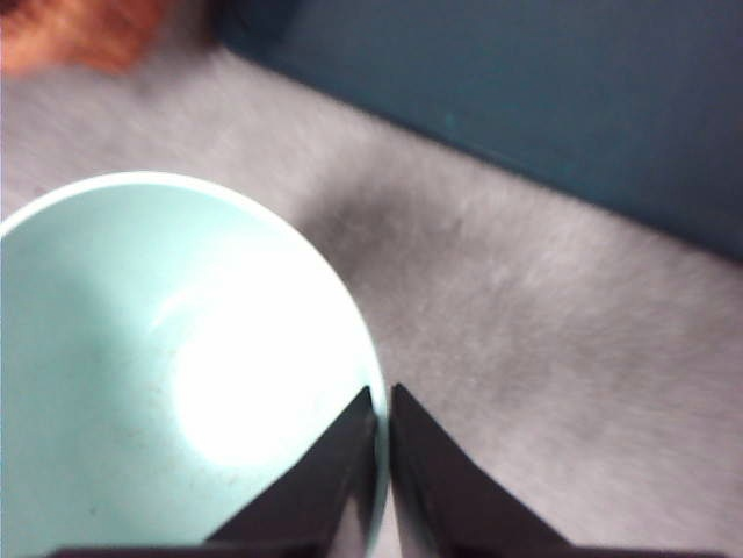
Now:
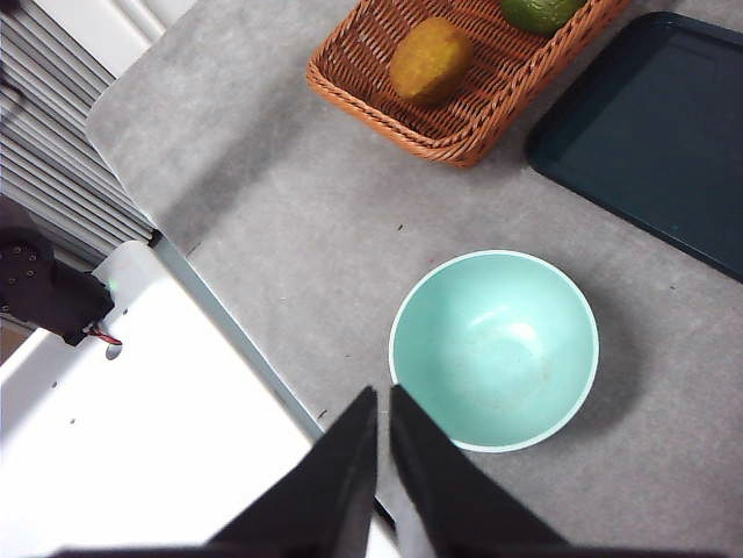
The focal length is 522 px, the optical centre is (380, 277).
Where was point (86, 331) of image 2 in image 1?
out of view
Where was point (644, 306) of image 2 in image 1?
[425, 260]
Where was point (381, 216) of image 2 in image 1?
[5, 180]
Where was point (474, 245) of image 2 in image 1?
hidden
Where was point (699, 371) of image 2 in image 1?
[517, 354]
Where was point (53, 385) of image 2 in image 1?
out of view
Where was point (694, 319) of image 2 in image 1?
[499, 268]
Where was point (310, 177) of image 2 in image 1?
out of view
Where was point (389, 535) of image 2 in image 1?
out of view
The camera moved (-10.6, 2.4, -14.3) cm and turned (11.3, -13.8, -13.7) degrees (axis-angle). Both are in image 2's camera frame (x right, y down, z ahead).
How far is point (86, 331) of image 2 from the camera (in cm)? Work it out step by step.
Same point in image 1: out of view, so can't triangulate
Estimated depth ≈ 50.0 cm
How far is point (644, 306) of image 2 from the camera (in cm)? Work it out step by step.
Same point in image 1: (425, 260)
Lens distortion: small
Corrected for the turn = (425, 260) rotated by (-11.3, 13.8, 13.7) degrees = (548, 393)
Disparity in x = 548 - 644 = -96 px
Pixels from centre = 548 - 380 = 168 px
Depth = (focal length · move right - pixels from centre · move ahead) / disparity = (522 · (-10.6) - 168 · (-14.3)) / (-96) = (-5533.2 - (-2402.4)) / (-96) = -3130.8 / (-96) = 32.6 cm
